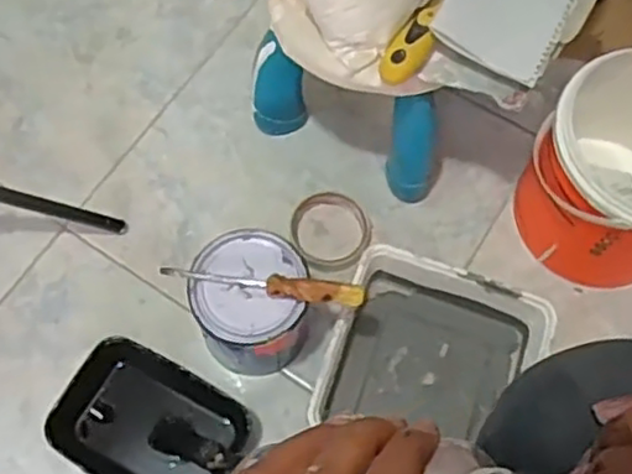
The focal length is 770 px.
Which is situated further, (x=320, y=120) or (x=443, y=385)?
(x=320, y=120)

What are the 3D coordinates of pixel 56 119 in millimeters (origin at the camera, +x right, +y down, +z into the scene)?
(-302, -137, 895)

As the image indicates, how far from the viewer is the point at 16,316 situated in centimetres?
79.9

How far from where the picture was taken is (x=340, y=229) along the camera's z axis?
847mm

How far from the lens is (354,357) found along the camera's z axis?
79.7 cm

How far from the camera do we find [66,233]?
2.757 feet

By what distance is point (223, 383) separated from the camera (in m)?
0.759

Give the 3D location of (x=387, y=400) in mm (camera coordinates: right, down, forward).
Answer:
(73, 166, 791)

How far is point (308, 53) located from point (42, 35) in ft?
1.324

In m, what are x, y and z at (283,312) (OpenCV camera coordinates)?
(-0.028, 0.066, 0.678)

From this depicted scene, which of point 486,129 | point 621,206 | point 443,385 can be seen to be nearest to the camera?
point 621,206

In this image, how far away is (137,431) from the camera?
2.380 feet

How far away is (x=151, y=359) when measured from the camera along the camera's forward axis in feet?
2.451

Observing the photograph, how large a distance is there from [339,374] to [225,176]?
25.7cm

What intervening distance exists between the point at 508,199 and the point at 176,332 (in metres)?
0.391

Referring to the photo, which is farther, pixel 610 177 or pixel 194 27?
pixel 194 27

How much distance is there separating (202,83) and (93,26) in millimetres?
160

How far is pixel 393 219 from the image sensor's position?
0.869m

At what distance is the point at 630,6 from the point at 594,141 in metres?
0.209

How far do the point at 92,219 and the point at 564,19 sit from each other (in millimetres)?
502

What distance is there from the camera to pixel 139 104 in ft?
2.940

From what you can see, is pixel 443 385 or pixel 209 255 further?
pixel 443 385

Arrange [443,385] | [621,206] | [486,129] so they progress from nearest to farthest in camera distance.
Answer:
1. [621,206]
2. [443,385]
3. [486,129]
